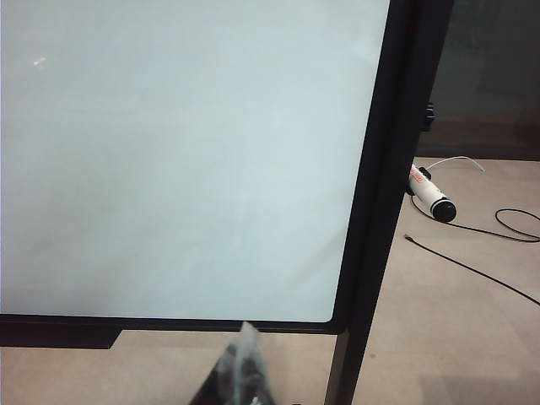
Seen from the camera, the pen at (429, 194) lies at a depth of 26.9 centimetres.
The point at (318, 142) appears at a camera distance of 29.6 centimetres.
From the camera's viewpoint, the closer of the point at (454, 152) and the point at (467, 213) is the point at (467, 213).
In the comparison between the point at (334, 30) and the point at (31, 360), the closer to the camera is the point at (334, 30).
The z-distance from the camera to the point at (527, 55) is 224.1 centimetres.
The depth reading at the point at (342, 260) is 35.3 centimetres.
